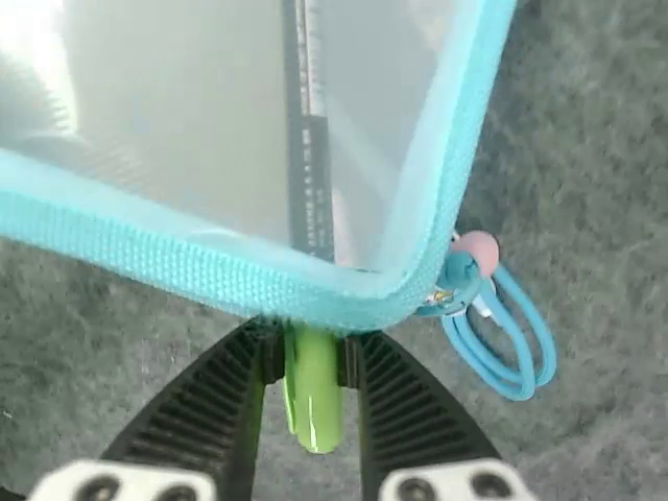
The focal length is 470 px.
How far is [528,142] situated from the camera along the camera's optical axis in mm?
197

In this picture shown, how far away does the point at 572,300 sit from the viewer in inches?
8.59

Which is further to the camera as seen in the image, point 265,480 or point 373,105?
point 265,480

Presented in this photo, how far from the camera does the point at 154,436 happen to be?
81 millimetres

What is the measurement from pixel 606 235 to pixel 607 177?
0.084 ft

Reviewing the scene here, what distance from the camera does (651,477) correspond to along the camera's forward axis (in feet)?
0.809

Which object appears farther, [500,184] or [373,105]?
[500,184]

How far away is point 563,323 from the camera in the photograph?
0.727ft

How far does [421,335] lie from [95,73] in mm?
170

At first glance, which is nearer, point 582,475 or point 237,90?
point 237,90

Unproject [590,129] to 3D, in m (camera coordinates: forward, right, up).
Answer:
(0.196, 0.102, 0.050)

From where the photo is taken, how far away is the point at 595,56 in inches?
7.39

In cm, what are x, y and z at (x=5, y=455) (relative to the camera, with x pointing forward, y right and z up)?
(24.9, -18.0, -10.9)

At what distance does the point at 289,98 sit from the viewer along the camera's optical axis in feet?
0.547

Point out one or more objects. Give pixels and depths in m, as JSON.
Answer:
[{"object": "pouch", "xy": [179, 137], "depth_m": 0.166}]

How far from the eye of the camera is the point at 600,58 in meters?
0.188

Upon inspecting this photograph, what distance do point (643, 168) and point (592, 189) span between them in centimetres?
2.2

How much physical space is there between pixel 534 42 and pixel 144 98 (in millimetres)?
149
